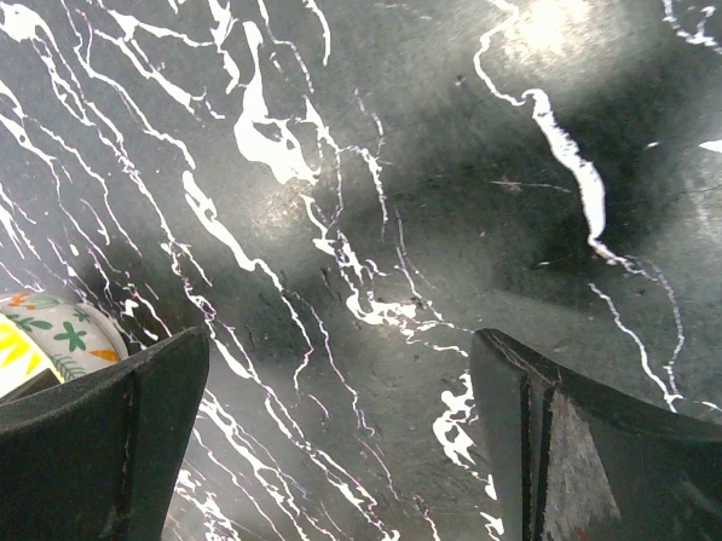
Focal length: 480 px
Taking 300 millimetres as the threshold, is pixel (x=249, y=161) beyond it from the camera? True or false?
false
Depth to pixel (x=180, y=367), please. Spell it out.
one hundred twenty-three millimetres
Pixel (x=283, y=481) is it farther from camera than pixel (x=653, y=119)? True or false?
true
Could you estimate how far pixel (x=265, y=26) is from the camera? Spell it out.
one hundred sixty-three millimetres
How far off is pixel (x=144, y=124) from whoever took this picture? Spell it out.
two hundred ten millimetres
